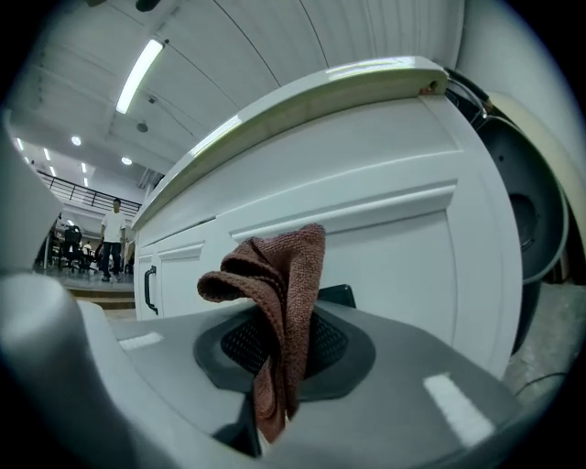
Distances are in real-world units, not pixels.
What's the spatial distance between pixel [413, 171] and pixel [187, 169]?
~0.319m
How far away from the viewer does pixel [413, 171] sit?
~0.088m
what is distance of pixel [317, 160] to the camera
~0.135m
